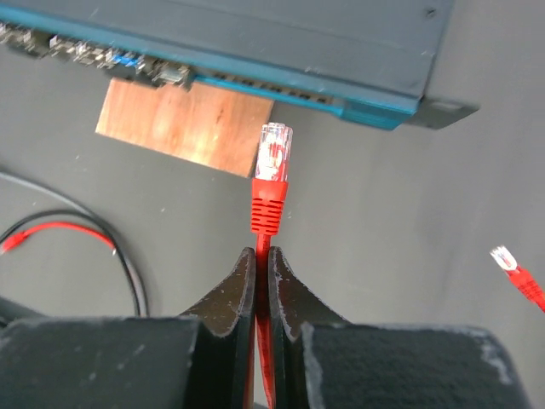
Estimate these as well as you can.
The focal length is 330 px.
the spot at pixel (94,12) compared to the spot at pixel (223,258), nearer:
The spot at pixel (94,12)
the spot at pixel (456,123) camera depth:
399 millimetres
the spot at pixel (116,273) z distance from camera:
454 millimetres
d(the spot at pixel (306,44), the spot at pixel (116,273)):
426 millimetres
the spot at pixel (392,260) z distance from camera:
406 millimetres
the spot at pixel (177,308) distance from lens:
441 millimetres
